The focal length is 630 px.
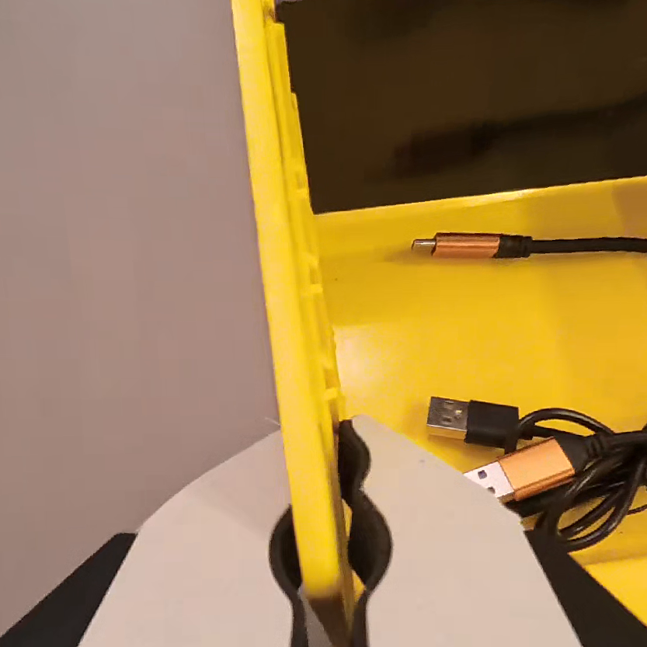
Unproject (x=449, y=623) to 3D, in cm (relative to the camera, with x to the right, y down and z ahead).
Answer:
(1.6, 3.8, 7.1)

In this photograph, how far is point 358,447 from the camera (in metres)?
0.112

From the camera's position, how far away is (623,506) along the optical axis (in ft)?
0.556

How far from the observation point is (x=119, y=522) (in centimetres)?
18.6

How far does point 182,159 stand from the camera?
0.253 metres

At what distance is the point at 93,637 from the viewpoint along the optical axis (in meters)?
0.070

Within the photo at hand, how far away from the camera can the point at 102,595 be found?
0.077 metres

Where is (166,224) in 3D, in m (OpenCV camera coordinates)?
(-0.055, -0.031, 0.239)

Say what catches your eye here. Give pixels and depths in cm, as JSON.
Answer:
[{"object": "black USB plug", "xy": [471, 420], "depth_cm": 18.4}, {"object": "black divider", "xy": [556, 78], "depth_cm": 19.2}]

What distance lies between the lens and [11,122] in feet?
0.863

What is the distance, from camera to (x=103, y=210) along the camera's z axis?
0.797 feet
